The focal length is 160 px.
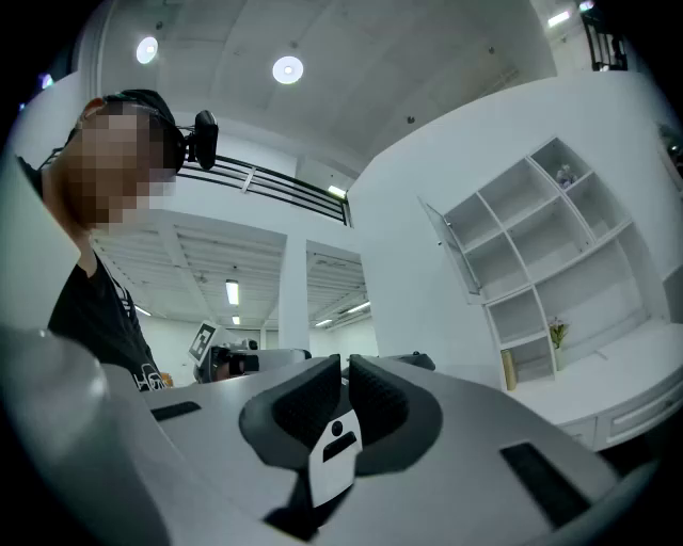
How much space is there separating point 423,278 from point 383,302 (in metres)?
0.533

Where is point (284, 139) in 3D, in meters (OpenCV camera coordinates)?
(-1.306, -2.946, 2.823)

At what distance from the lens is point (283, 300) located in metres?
1.400

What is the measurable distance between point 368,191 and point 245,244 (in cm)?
197.8

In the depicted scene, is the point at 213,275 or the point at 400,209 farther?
the point at 213,275

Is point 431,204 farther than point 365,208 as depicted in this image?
No

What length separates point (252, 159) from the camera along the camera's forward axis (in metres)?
2.486

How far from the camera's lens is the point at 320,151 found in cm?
318.3

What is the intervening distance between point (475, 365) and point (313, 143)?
4.642 metres

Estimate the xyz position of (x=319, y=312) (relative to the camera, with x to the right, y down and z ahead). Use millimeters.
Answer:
(-835, 1395, 5434)

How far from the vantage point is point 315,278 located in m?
3.252

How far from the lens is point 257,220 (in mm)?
1535

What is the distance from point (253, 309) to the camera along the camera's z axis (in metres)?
4.251

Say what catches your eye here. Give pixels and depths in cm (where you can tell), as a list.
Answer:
- shelves (544, 251)
- thin white door panel (448, 240): 77.5 cm

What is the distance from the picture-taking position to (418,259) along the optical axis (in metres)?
1.430

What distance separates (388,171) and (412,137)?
561mm

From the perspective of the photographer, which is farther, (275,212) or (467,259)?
(275,212)

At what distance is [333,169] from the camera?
11.883ft
